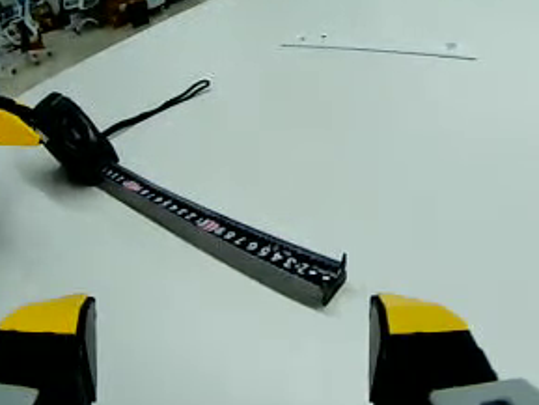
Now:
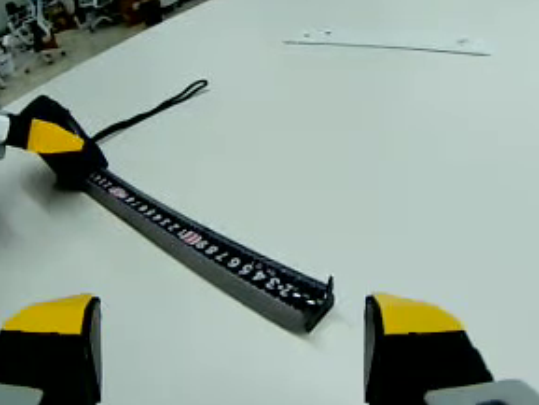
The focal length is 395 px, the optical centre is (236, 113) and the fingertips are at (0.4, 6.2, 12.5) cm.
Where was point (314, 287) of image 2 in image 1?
[329, 264]
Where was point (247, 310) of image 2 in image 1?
[263, 288]
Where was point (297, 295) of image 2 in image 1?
[313, 272]
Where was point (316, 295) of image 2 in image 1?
[331, 271]
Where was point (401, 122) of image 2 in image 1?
[399, 121]
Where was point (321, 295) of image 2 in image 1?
[336, 271]
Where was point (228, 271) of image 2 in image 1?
[247, 253]
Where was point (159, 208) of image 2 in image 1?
[174, 199]
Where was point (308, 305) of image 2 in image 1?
[324, 280]
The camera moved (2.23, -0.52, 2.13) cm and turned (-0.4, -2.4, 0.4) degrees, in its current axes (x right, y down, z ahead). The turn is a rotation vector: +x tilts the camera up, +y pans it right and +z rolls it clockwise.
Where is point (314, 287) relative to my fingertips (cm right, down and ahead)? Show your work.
Same point in image 1: (329, 264)
Lens distortion: noticeable, but triangulation still works here
With the camera's turn undone = (329, 264) rotated by (0.4, 2.4, -0.4) degrees = (347, 262)
Shift in x = 347 − 314 = 33 px
Pixels from centre = 347 − 236 = 111 px
Depth = (focal length × move right − pixels from centre × move ahead) / shift = (395 × 2.23 − 111 × 2.13) / 33 = (880.85 − 236.43) / 33 = 644.42 / 33 = 19.5 cm
Right of the camera ≈ 4.2 cm
Down from the camera ≈ 9.3 cm
Offset = (right, down, depth) − fingertips = (4.2, 9.3, 19.5) − (0.4, 6.2, 12.5) = (3.8, 3.1, 7.0) cm
Between the fingers? no
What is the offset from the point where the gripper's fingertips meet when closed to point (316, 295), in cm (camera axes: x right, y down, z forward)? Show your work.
Same point in image 1: (331, 271)
Lens distortion: noticeable, but triangulation still works here
With the camera's turn undone = (331, 271) rotated by (0.4, 2.4, -0.4) degrees = (350, 269)
Shift in x = 350 − 316 = 34 px
Pixels from centre = 350 − 236 = 114 px
Depth = (focal length × move right − pixels from centre × move ahead) / shift = (395 × 2.23 − 114 × 2.13) / 34 = (880.85 − 242.82) / 34 = 638.03 / 34 = 18.8 cm
Right of the camera ≈ 4.1 cm
Down from the camera ≈ 9.5 cm
Offset = (right, down, depth) − fingertips = (4.1, 9.5, 18.8) − (0.4, 6.2, 12.5) = (3.7, 3.3, 6.3) cm
Between the fingers? no
